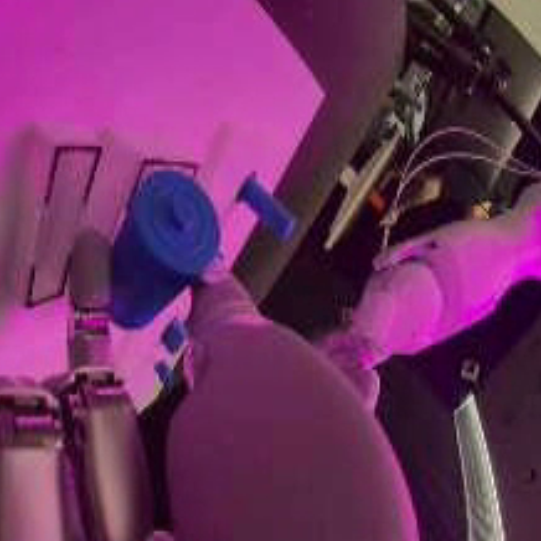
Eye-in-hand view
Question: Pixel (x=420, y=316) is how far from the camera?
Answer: 42.1 cm.

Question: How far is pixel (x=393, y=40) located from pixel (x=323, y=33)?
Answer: 29.5 cm.

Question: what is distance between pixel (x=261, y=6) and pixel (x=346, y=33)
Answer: 16.3 cm.

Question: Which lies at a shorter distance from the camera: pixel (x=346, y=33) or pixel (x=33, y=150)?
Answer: Pixel (x=33, y=150).

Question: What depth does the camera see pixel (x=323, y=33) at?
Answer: 24.8 cm.

